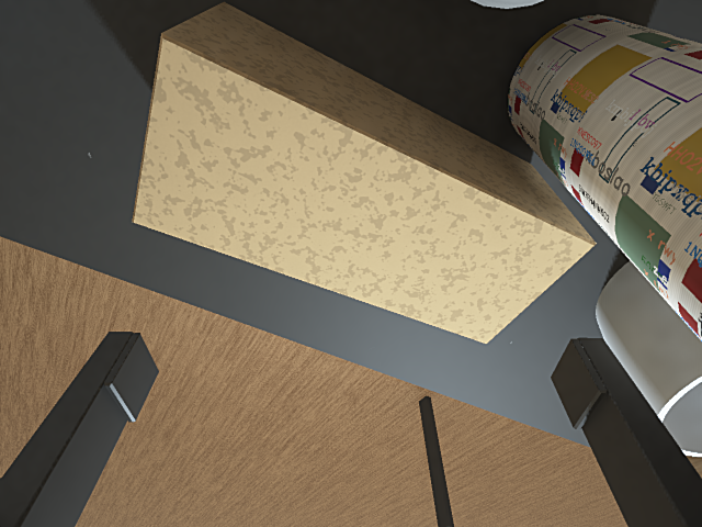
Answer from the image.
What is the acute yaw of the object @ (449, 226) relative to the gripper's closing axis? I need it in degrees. 26 degrees
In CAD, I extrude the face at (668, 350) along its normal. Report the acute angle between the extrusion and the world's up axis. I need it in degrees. 88 degrees
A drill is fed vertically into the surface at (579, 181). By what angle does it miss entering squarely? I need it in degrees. 90 degrees
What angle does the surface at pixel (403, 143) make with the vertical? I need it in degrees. 0 degrees
